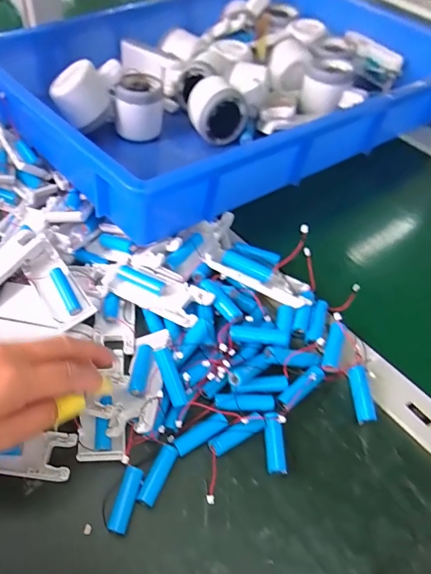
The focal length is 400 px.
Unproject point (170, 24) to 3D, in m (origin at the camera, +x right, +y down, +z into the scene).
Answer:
(-0.077, -0.350, 0.669)

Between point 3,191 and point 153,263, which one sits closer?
point 153,263

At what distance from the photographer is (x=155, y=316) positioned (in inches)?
14.97

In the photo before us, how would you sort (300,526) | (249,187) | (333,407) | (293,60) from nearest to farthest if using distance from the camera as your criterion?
(300,526) < (333,407) < (249,187) < (293,60)

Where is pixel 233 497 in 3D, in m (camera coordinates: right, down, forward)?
(0.015, 0.168, 0.298)

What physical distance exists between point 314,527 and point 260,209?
460mm

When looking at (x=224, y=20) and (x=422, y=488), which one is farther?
(x=224, y=20)

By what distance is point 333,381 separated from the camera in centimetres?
39.0

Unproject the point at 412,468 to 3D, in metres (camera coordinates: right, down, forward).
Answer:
(0.156, 0.150, 0.334)

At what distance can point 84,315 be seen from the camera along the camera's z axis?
36.4 cm

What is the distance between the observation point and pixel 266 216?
26.09 inches

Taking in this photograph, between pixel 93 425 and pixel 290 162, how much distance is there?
331 mm

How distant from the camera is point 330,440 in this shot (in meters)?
0.35

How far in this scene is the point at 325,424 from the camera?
35.6cm

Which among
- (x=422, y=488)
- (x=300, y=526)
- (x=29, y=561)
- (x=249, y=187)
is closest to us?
(x=29, y=561)

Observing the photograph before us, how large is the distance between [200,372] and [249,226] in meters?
0.36

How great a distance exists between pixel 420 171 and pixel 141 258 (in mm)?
410

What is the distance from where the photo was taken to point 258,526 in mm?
286

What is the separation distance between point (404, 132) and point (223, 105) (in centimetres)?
24.1

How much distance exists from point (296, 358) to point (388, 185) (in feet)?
1.17

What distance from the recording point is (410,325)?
25.47 inches

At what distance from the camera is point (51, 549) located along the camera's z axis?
24.9cm

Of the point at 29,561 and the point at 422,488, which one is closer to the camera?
the point at 29,561
